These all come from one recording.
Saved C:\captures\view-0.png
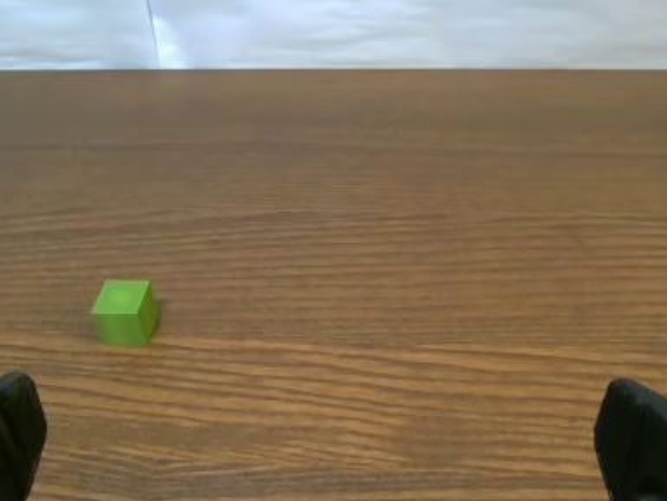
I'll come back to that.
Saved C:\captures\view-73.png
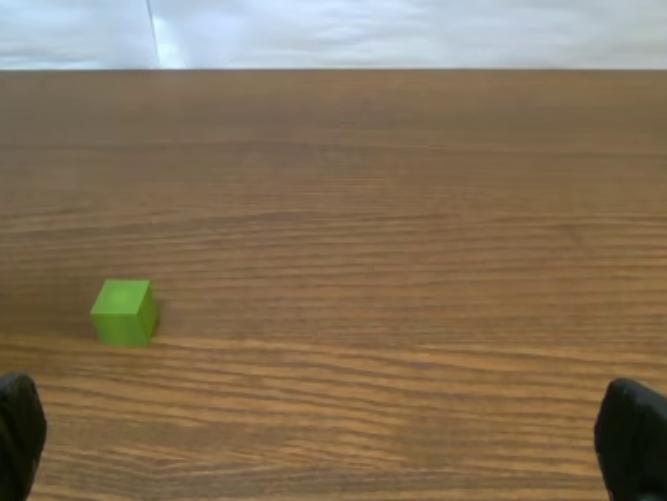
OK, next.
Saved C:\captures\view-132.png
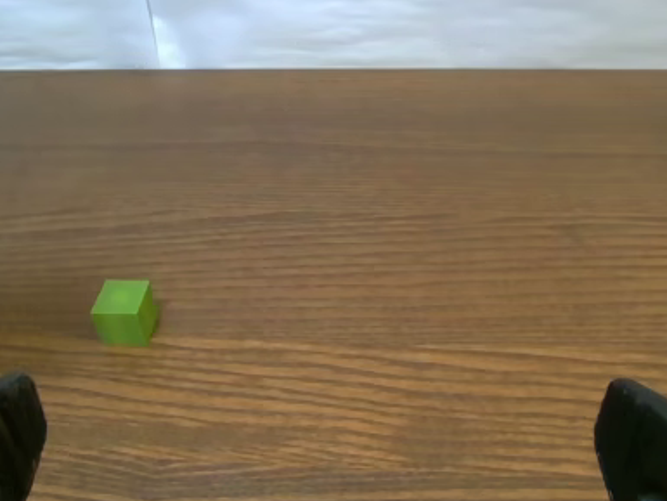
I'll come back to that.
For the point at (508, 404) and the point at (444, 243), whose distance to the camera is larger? The point at (444, 243)
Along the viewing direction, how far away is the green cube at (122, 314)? 312 millimetres
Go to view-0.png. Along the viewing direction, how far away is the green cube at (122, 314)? 312 millimetres
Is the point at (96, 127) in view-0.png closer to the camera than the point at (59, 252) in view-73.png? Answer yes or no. No
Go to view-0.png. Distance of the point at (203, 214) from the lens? 422 millimetres
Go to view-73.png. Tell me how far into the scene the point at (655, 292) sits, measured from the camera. 353 millimetres
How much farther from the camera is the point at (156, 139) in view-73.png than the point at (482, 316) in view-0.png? 170 millimetres
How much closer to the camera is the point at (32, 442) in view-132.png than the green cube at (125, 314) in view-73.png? 217 millimetres
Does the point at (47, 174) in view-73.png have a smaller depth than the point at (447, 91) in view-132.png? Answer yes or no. Yes
